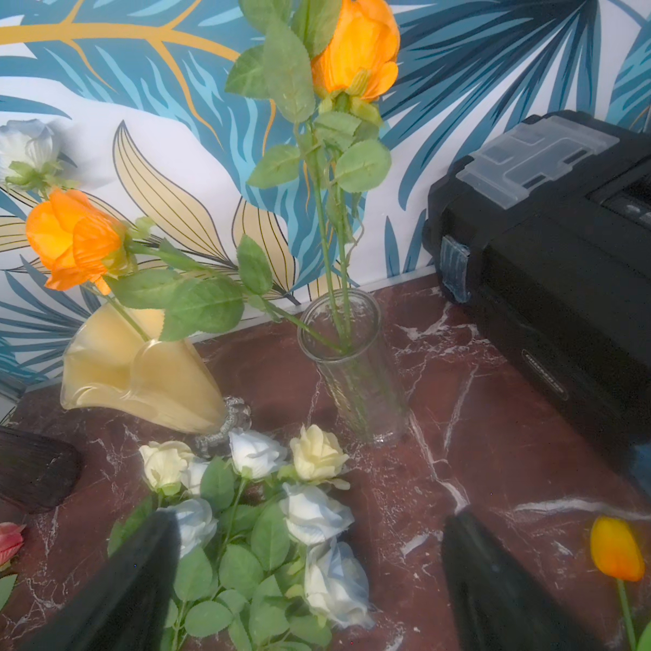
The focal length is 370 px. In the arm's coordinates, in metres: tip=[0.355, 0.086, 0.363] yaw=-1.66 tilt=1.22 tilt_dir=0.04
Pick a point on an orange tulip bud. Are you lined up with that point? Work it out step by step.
Orange tulip bud: pixel (618, 559)
Going straight down, the gripper lands at: (437, 636)
Gap right in the picture ≈ 0.160 m
Gap up in the picture ≈ 0.043 m
Picture right, in the arm's axes = (cos(yaw), sin(yaw)) = (cos(-1.66), sin(-1.66)) = (-0.089, -0.996)
Picture up, in the arm's axes = (-sin(yaw), cos(yaw)) = (0.996, -0.089)
Move = gap right * picture right + gap up * picture up = 0.160 * (-0.089, -0.996) + 0.043 * (0.996, -0.089) = (0.029, -0.163) m
Target = tip + move = (0.355, 0.086) + (0.029, -0.163) = (0.384, -0.077) m
Distance to move = sqrt(0.029^2 + (-0.163)^2) = 0.166 m
Lined up (within 0.02 m)? 0.166 >= 0.02, so no
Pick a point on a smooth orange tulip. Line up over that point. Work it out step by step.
Smooth orange tulip: pixel (354, 66)
Going straight down, the gripper lands at: (437, 636)
Gap right in the picture ≈ 0.038 m (measured in the arm's xy plane; from this camera angle, the point appears left of the landing spot)
Gap up in the picture ≈ 0.264 m
Picture right, in the arm's axes = (cos(yaw), sin(yaw)) = (cos(-1.66), sin(-1.66)) = (-0.089, -0.996)
Picture up, in the arm's axes = (-sin(yaw), cos(yaw)) = (0.996, -0.089)
Move = gap right * picture right + gap up * picture up = 0.038 * (-0.089, -0.996) + 0.264 * (0.996, -0.089) = (0.260, -0.061) m
Target = tip + move = (0.355, 0.086) + (0.260, -0.061) = (0.615, 0.025) m
Distance to move = sqrt(0.260^2 + (-0.061)^2) = 0.267 m
Lined up before the move (within 0.02 m)? 0.267 >= 0.02, so no
